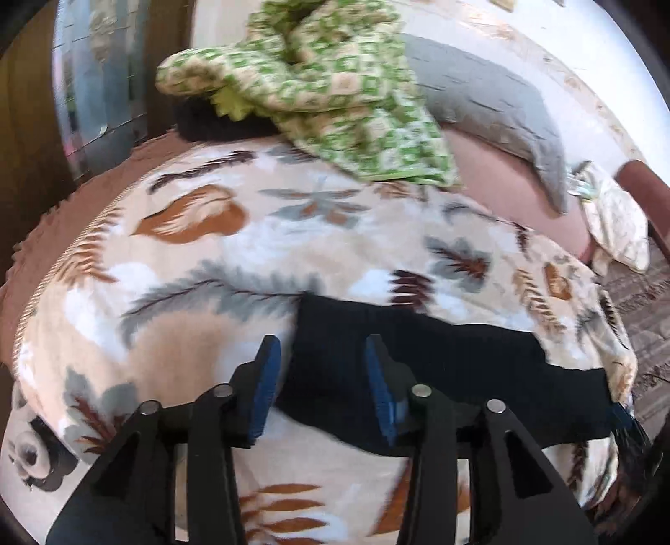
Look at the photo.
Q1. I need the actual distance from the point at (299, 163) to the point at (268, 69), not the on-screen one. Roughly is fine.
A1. approx. 19 centimeters

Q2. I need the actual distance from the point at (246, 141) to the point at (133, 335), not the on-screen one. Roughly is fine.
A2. approx. 44 centimeters

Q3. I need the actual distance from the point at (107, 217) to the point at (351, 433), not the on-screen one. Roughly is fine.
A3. approx. 39 centimeters

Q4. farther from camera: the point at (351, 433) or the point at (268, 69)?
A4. the point at (268, 69)

